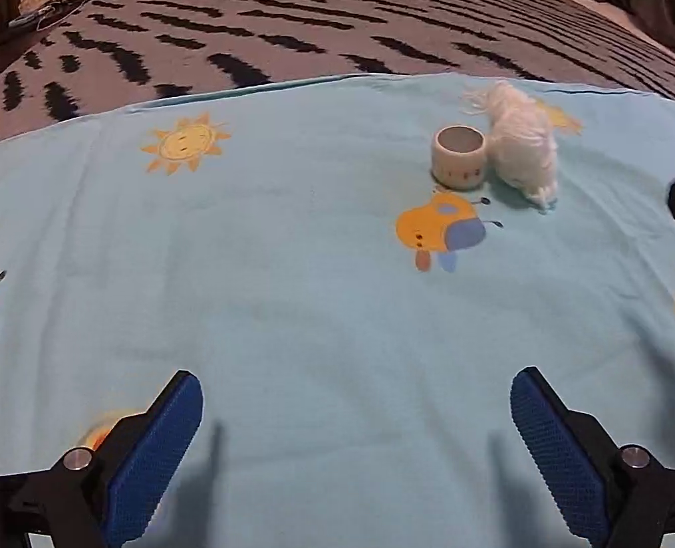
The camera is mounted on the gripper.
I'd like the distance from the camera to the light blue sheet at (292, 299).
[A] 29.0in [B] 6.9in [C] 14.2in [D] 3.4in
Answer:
B
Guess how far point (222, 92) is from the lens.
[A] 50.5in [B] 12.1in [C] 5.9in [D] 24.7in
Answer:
B
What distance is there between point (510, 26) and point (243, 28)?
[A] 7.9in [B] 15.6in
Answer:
B
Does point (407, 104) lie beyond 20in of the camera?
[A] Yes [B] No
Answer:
B
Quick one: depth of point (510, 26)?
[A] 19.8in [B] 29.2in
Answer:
A
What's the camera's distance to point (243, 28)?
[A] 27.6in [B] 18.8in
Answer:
B
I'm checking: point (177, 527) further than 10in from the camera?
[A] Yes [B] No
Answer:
B
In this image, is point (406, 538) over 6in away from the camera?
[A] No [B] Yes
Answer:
A
